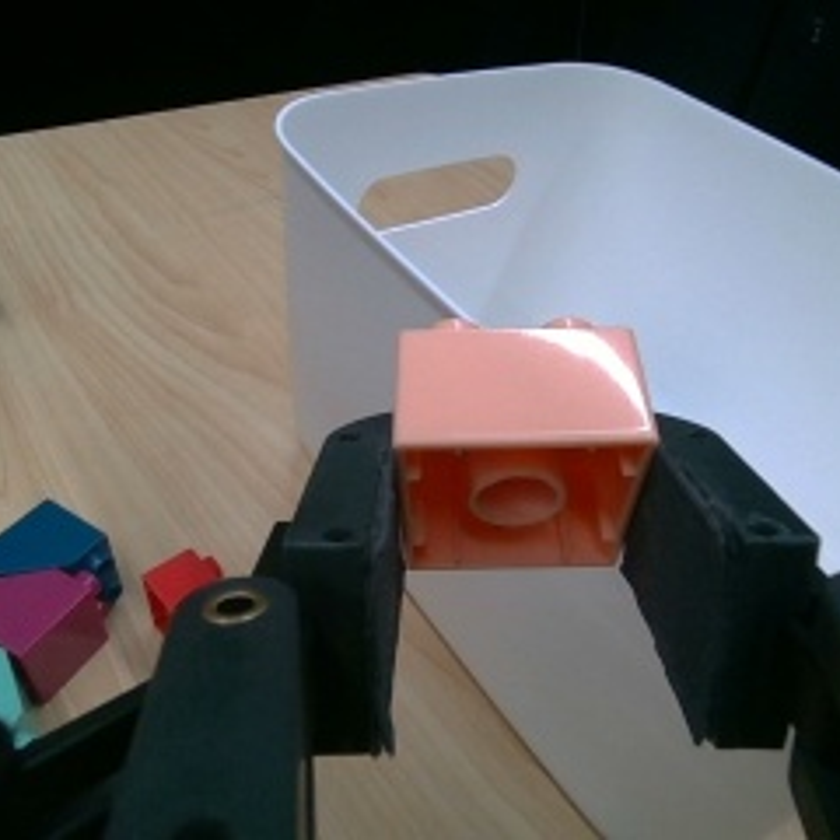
gripper aperture needed for the pink block seen at column 36, row 614?
37 mm

The pink block seen at column 36, row 614 to the blue block seen at column 50, row 540, how far?
29 mm

